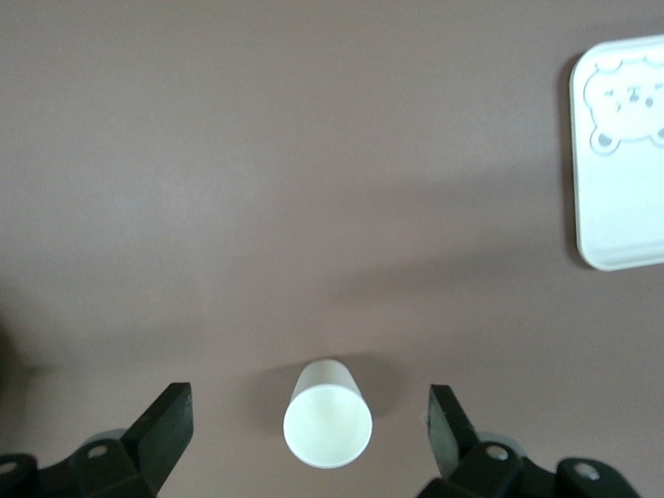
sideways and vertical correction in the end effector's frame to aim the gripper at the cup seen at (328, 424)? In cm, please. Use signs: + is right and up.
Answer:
[0.4, -10.1]
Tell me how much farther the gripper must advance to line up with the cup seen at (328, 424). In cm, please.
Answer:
17.3
